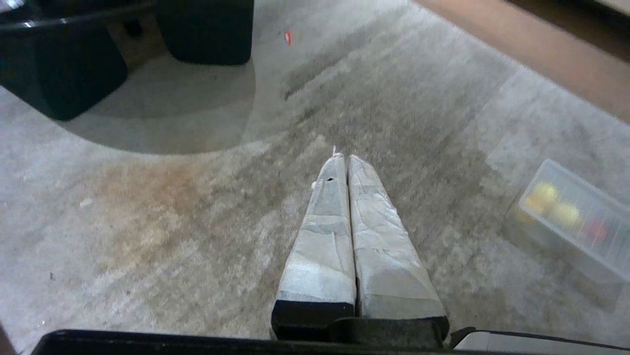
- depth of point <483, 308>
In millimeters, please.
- Approximately 680 millimeters.
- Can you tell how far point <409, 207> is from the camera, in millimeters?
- That's 786 millimeters.
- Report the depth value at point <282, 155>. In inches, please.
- Depth: 32.9 inches.
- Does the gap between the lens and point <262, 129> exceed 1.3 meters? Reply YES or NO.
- NO
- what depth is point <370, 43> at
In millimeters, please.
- Its depth is about 1075 millimeters.
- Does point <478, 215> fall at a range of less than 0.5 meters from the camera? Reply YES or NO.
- NO
